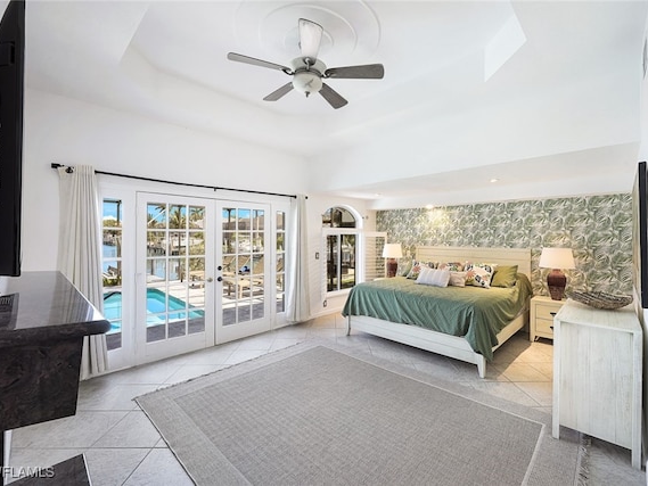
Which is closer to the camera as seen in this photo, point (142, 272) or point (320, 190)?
point (142, 272)

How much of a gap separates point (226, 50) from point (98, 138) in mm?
1658

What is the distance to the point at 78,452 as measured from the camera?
213cm

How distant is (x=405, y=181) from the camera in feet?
12.9

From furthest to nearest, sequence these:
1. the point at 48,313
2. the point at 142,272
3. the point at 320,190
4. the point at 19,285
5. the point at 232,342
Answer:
1. the point at 320,190
2. the point at 232,342
3. the point at 142,272
4. the point at 19,285
5. the point at 48,313

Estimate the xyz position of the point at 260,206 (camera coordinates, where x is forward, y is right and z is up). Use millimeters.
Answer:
(4528, -917, 534)

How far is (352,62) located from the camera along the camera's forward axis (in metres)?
2.67

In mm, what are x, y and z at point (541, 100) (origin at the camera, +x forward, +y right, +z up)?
(2581, 1912, 1250)

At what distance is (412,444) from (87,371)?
3079 millimetres

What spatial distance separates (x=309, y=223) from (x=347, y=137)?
1.64m

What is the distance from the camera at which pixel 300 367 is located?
3336 mm

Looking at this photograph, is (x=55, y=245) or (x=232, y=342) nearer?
(x=55, y=245)

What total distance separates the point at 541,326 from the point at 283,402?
343cm

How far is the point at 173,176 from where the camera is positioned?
372 cm

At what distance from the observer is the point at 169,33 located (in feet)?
7.99

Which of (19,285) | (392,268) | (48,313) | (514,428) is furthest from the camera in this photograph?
(392,268)

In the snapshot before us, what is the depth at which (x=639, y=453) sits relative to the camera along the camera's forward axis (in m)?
1.81

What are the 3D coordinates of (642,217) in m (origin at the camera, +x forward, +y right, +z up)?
(1.61, 1.78, 0.14)

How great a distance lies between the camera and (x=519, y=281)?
4087mm

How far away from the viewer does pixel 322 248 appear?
5.33 metres

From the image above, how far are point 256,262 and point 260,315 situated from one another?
792 mm

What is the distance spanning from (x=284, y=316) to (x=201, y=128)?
9.49 ft

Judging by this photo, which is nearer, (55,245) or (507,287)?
(55,245)
